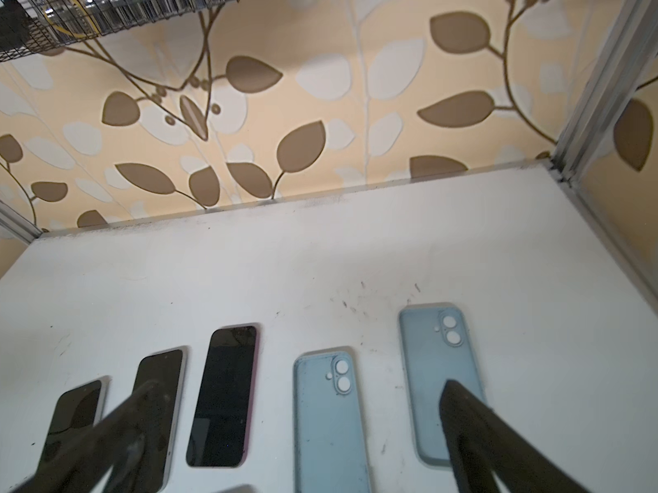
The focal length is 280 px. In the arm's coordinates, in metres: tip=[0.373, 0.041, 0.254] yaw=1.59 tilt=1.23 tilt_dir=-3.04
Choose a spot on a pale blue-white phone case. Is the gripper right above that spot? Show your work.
Pale blue-white phone case: at (330, 457)
Spot straight below the gripper: (355, 474)
Gap right in the picture ~ -0.024 m
Gap up in the picture ~ 0.012 m
Picture right, in the arm's axes = (cos(yaw), sin(yaw)) = (cos(1.59), sin(1.59)) = (-0.019, 1.000)
Picture up, in the arm's axes = (-sin(yaw), cos(yaw)) = (-1.000, -0.019)
Move = gap right * picture right + gap up * picture up = -0.024 * (-0.019, 1.000) + 0.012 * (-1.000, -0.019) = (-0.012, -0.024) m
New position = tip + move = (0.373, 0.041) + (-0.012, -0.024) = (0.361, 0.017) m
Distance to move = sqrt((-0.012)**2 + (-0.024)**2) = 0.027 m
Lined up (within 0.02 m)? 0.027 >= 0.02, so no
